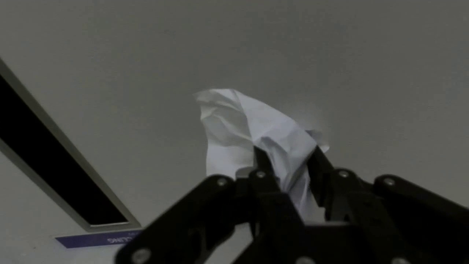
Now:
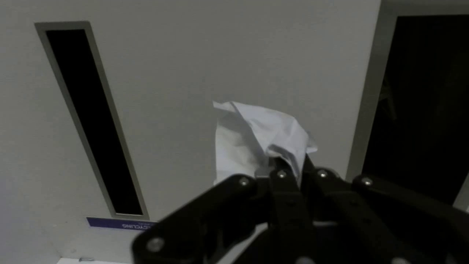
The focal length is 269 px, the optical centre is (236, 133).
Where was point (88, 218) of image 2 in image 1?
[58, 239]
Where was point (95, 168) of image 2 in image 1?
[21, 162]
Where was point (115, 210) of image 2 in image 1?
[89, 223]
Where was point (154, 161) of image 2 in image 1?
[104, 128]
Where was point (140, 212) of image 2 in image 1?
[124, 219]
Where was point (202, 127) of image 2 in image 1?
[165, 23]
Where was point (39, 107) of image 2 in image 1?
out of view
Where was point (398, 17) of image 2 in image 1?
out of view
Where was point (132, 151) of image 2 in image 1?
[59, 120]
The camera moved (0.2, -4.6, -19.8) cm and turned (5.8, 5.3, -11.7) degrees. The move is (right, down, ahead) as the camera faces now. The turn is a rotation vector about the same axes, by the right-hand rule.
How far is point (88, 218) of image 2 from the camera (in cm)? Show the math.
In image 1: (58, 239)
Lens distortion: small
With the camera's turn undone = (58, 239) rotated by (-5.8, -5.3, 11.7) degrees = (-12, 235)
Shift in x = -12 - 88 = -100 px
Pixels from centre = -12 - 236 = -248 px
Depth = (focal length * move right - pixels from centre * move ahead) / shift = (269 * 0.2 - (-248) * (-19.8)) / (-100) = (53.8 - 4910.4) / (-100) = -4856.6 / (-100) = 48.6 cm
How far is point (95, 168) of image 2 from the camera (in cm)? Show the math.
In image 1: (21, 162)
Lens distortion: small
With the camera's turn undone = (21, 162) rotated by (-5.8, -5.3, 11.7) degrees = (-30, 142)
Shift in x = -30 - 95 = -125 px
Pixels from centre = -30 - 236 = -266 px
Depth = (focal length * move right - pixels from centre * move ahead) / shift = (269 * 0.2 - (-266) * (-19.8)) / (-125) = (53.8 - 5266.8) / (-125) = -5213 / (-125) = 41.7 cm
